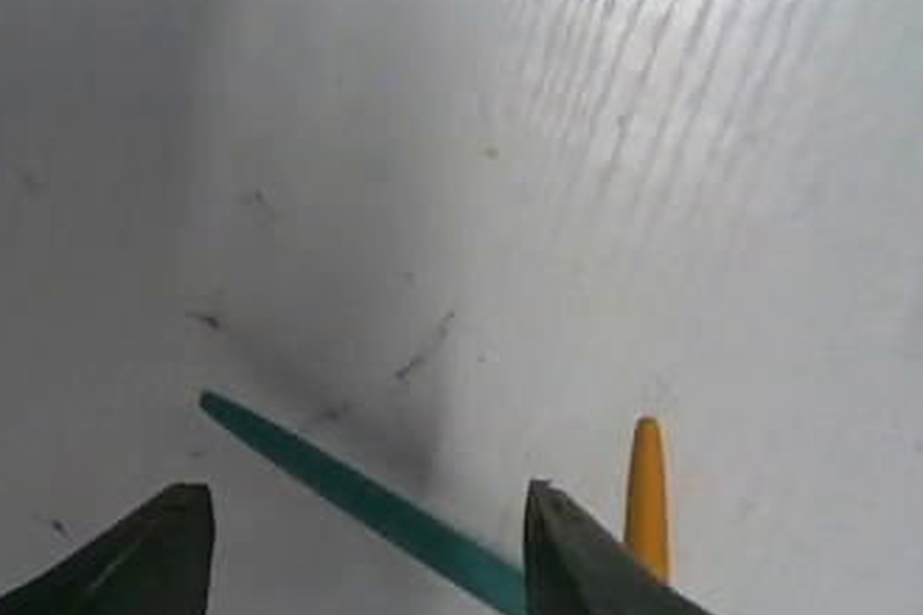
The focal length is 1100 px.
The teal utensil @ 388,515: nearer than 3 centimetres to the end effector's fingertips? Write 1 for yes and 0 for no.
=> 0
